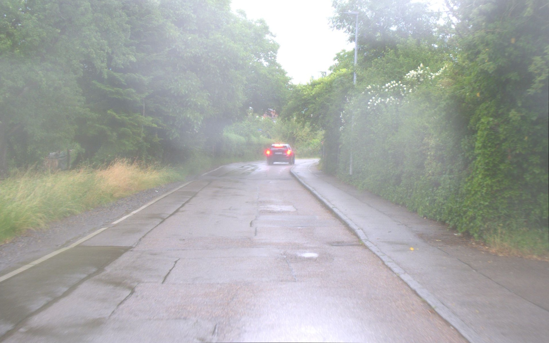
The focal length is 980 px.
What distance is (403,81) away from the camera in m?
25.6

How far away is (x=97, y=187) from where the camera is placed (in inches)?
930

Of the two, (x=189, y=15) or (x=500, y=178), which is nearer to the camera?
(x=500, y=178)

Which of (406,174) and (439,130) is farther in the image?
(406,174)

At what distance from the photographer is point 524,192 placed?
14811 mm

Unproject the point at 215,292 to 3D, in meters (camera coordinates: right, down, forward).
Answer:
(-0.61, 1.31, 10.37)

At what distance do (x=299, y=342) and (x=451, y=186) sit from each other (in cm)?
1065

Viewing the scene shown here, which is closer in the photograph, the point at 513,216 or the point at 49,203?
the point at 513,216

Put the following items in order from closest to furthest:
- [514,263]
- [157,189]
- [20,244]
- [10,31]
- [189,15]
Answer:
[514,263] < [20,244] < [10,31] < [157,189] < [189,15]

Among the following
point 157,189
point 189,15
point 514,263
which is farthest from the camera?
point 189,15

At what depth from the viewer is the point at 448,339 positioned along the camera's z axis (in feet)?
25.9

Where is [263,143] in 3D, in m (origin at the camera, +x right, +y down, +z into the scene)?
(-0.74, -2.01, 79.67)

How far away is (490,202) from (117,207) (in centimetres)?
1202

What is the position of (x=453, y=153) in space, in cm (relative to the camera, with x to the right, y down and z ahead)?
(330, -27, 1786)

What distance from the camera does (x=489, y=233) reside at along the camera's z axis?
49.9 ft

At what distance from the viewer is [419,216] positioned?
795 inches

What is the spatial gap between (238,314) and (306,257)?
15.6 ft

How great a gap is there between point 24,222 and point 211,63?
2476 cm

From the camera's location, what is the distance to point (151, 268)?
12.5 meters

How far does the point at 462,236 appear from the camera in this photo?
16115 mm

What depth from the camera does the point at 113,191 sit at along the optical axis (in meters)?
26.6

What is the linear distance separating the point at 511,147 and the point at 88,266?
6483 millimetres

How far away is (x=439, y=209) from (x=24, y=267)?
9.14 meters
